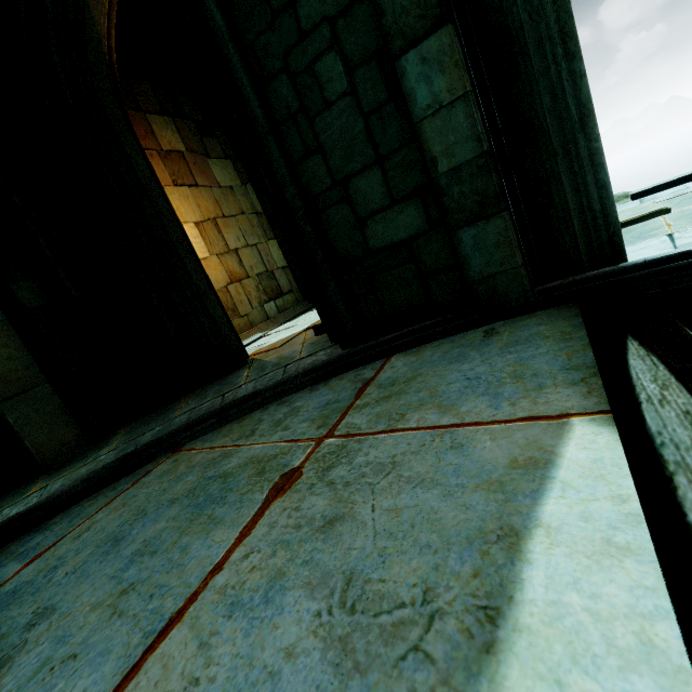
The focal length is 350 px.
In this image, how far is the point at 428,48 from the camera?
7.29 feet

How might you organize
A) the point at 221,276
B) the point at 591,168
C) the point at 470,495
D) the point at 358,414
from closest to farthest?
1. the point at 470,495
2. the point at 358,414
3. the point at 591,168
4. the point at 221,276

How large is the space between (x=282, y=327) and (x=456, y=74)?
6138 mm

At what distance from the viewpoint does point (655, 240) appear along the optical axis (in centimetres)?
274

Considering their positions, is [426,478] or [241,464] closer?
[426,478]

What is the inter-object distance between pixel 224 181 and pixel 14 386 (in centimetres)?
636

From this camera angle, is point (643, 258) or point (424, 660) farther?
point (643, 258)

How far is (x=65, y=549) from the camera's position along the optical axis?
6.73 ft

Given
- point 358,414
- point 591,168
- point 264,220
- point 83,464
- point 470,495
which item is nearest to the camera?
point 470,495

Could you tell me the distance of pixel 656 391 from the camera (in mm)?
1527

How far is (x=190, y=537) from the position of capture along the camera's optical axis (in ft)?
5.35

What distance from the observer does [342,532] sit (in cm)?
126

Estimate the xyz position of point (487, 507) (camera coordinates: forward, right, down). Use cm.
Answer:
(111, 45, 52)

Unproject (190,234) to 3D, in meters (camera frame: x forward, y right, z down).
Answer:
(7.23, -3.24, -2.34)

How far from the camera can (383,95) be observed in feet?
8.18

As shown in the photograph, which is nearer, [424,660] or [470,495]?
[424,660]

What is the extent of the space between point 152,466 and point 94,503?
1.40ft

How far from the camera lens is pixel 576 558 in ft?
2.81

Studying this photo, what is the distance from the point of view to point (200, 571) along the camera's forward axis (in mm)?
1382

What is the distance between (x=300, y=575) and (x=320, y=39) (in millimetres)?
3303

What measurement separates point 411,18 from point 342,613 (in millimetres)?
3117

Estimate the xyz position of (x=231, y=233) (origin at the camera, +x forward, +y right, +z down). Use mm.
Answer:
(8164, -2692, -2666)

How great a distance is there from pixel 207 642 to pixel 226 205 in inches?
341
